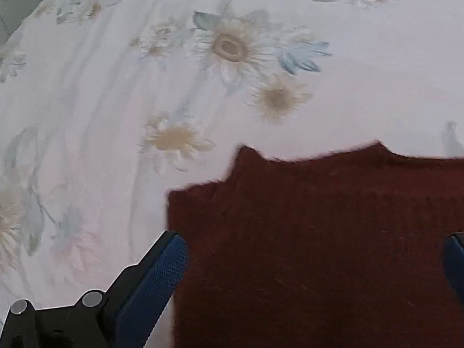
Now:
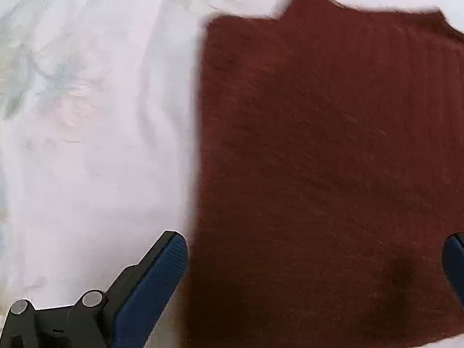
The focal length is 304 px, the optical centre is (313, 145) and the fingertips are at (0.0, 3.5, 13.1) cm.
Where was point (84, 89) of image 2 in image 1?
[89, 241]
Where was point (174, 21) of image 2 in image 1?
[147, 185]
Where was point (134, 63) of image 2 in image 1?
[123, 222]
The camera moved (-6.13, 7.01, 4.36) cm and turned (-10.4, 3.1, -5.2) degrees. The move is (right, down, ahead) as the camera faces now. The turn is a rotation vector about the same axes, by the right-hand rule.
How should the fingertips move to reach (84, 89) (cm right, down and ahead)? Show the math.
Same point in image 1: (89, 241)
Lens distortion: too large to triangulate
Estimated depth ≈ 17.1 cm
Right of the camera ≈ -16.6 cm
Down from the camera ≈ -4.1 cm
From the fingertips = (right, down, depth) − fingertips = (-16.6, -4.1, 17.1) − (0.0, 3.5, 13.1) = (-16.6, -7.6, 4.0) cm
Would the fingertips close on that exact spot? no
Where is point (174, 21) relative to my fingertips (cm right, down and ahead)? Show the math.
Same point in image 1: (147, 185)
Lens distortion: too large to triangulate
Estimated depth ≈ 20.5 cm
Right of the camera ≈ -10.9 cm
Down from the camera ≈ -9.6 cm
From the fingertips = (right, down, depth) − fingertips = (-10.9, -9.6, 20.5) − (0.0, 3.5, 13.1) = (-10.9, -13.1, 7.4) cm
Would the fingertips close on that exact spot? no
